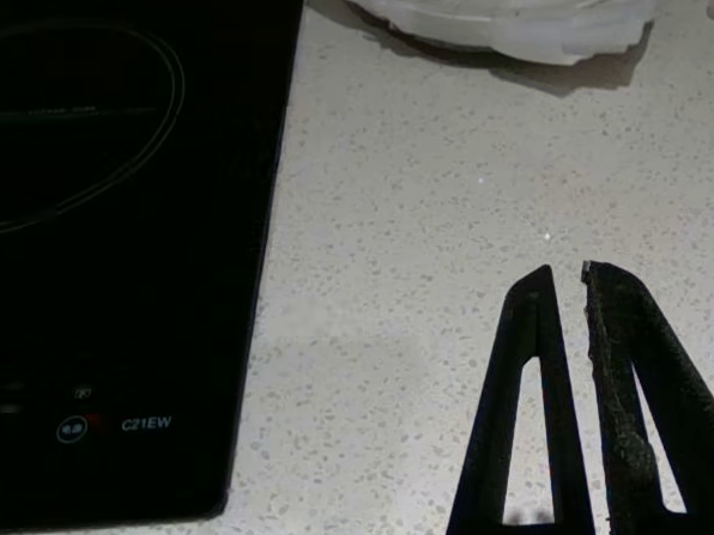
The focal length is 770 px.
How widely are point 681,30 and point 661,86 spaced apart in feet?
0.177

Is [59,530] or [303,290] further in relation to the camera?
[303,290]

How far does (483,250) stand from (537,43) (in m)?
0.121

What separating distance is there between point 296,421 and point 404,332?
60mm

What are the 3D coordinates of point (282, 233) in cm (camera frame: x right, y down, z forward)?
(-3.4, -1.6, 39.8)

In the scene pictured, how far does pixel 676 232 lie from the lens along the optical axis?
353mm

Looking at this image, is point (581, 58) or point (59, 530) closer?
point (59, 530)

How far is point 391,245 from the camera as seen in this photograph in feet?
1.248

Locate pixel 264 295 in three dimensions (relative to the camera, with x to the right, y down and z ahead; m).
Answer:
(-0.040, 0.013, 0.376)

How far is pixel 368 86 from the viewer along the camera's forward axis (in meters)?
0.459

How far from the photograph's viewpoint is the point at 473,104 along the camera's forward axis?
1.427 feet

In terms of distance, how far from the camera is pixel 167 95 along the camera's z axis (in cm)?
47.7

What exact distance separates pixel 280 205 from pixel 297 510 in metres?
0.165

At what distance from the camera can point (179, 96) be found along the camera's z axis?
1.562 ft

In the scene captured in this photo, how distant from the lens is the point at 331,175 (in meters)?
0.418

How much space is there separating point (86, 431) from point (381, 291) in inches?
5.27

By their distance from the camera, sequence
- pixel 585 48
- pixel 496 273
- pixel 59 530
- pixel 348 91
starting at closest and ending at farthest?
pixel 59 530 < pixel 496 273 < pixel 585 48 < pixel 348 91

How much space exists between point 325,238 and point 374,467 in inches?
4.95

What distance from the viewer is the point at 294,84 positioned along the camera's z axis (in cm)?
47.2

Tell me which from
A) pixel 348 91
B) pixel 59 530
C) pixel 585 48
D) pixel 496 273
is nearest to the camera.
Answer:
pixel 59 530

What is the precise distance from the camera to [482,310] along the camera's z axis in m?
0.346

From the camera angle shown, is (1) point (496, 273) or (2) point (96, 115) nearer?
(1) point (496, 273)

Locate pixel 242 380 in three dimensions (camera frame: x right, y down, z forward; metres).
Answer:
(-0.046, 0.048, 0.346)
